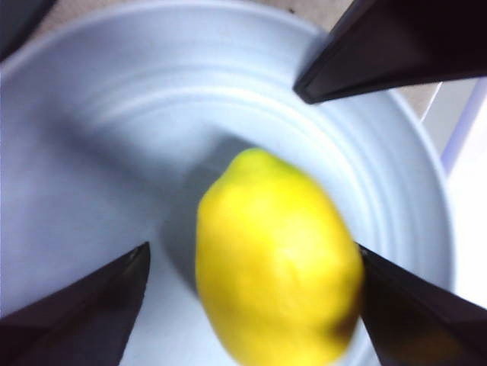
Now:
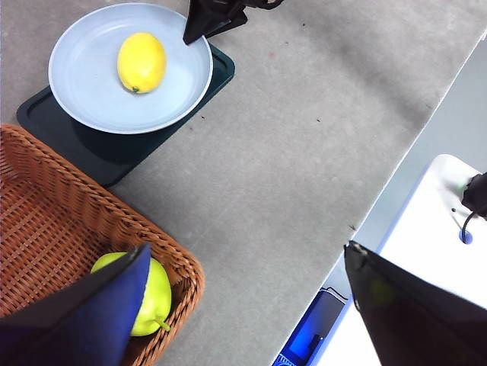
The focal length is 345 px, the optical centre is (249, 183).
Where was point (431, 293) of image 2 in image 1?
on the gripper
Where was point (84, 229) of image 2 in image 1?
out of view
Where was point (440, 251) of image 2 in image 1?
out of view
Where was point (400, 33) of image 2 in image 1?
out of view
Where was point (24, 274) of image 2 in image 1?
out of view
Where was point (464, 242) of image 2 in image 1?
out of view
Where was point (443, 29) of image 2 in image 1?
out of view
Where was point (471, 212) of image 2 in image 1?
out of view
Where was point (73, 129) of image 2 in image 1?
out of view
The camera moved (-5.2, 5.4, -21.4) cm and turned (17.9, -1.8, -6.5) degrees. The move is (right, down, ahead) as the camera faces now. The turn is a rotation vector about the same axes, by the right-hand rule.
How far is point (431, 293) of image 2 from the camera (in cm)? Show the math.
Same point in image 1: it moves with the camera, so can't triangulate
Estimated depth ~ 7.8 cm
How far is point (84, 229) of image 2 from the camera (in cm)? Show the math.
Same point in image 1: out of view, so can't triangulate
Estimated depth ~ 38.7 cm
